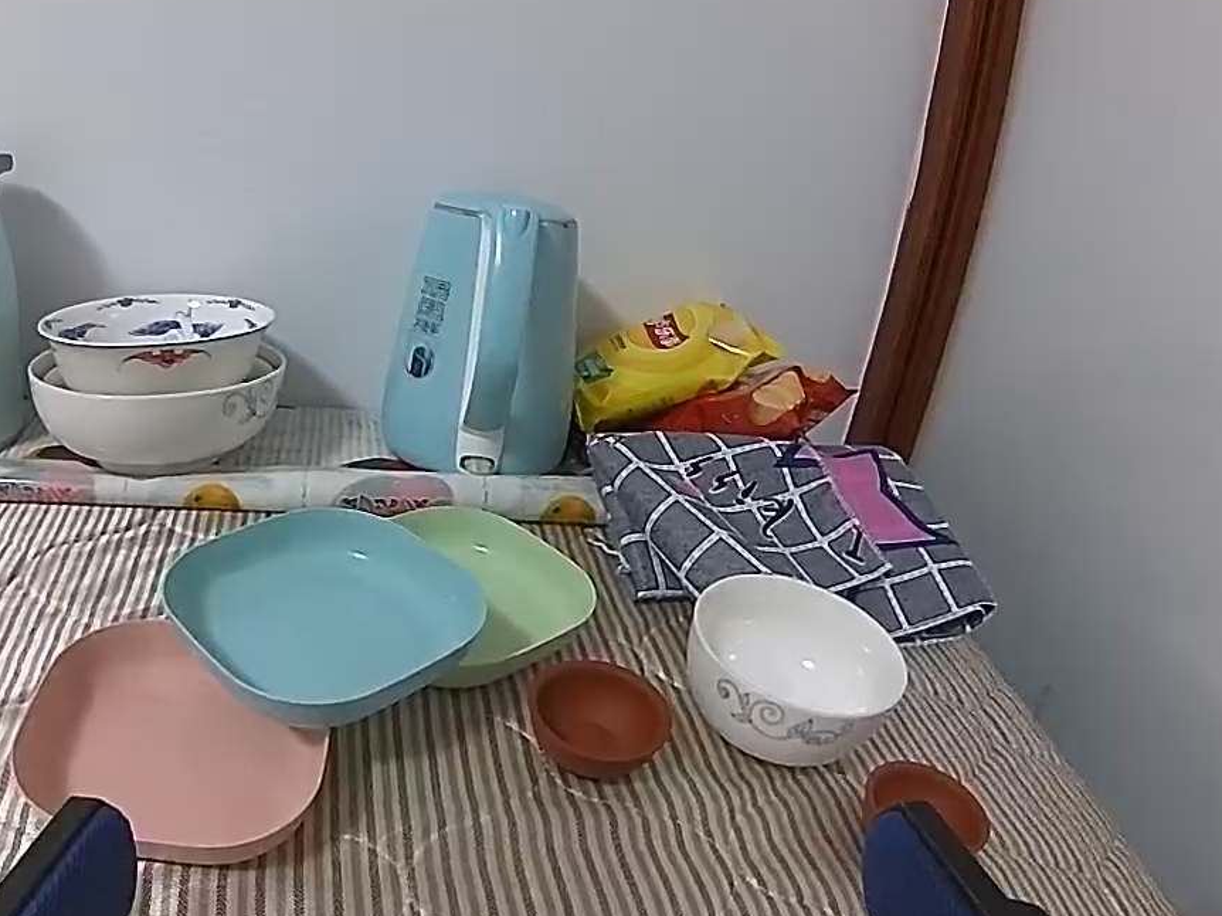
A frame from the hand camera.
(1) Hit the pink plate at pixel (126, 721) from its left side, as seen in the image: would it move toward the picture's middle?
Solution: Yes
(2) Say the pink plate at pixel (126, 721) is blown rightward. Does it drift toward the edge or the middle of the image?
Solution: The middle
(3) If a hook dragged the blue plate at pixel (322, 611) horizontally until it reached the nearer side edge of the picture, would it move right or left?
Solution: Left
